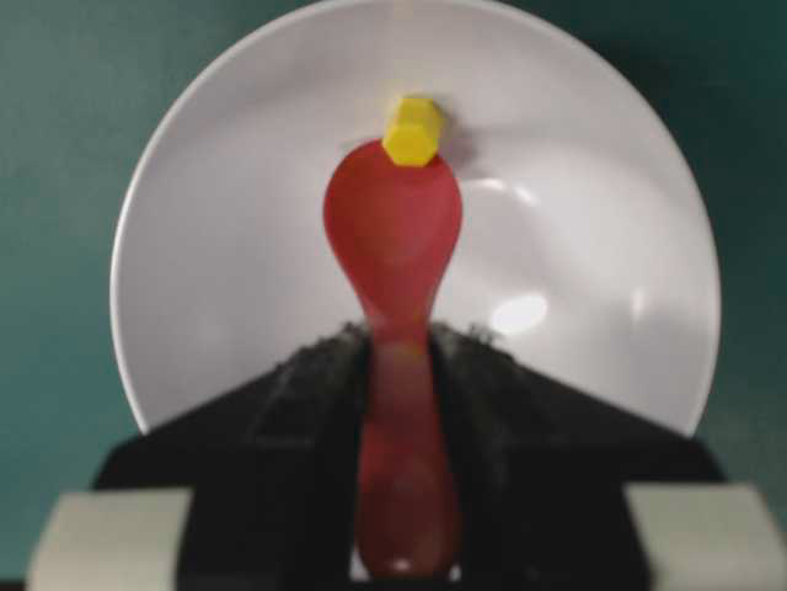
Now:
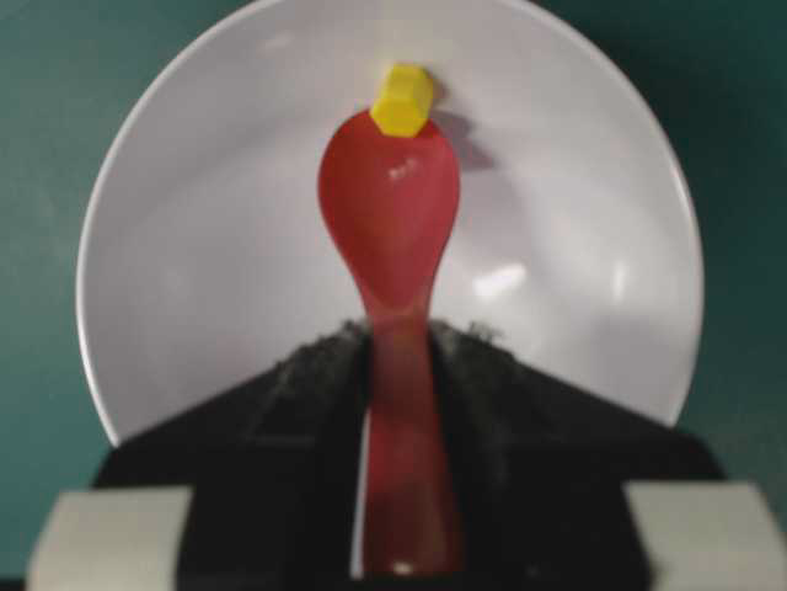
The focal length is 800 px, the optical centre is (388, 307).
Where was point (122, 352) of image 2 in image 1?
[158, 346]
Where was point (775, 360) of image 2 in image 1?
out of view
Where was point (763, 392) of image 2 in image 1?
[776, 406]
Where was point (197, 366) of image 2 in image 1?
[228, 357]
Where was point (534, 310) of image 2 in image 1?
[560, 318]
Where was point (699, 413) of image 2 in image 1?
[712, 422]
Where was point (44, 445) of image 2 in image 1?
[72, 413]
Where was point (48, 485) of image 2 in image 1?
[75, 451]
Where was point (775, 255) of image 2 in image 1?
out of view
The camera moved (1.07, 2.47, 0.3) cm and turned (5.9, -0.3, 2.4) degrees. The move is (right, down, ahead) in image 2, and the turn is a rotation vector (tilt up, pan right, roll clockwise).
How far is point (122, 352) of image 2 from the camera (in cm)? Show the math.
In image 1: (158, 346)
Lens distortion: small
Corrected for the turn = (158, 346) rotated by (-5.9, 0.3, -2.4) degrees = (164, 439)
Parallax in y = 439 − 352 = 87 px
Pixels from centre = 439 − 307 = 132 px
Depth = (focal length × move down − pixels from centre × move ahead) ÷ parallax = (800 × 2.47 − 132 × 0.3) ÷ 87 = (1976 − 39.6) ÷ 87 = 1936.4 ÷ 87 = 22.3 cm
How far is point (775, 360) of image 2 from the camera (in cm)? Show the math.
In image 1: out of view, so can't triangulate
Depth by eye ≈ 22.9 cm
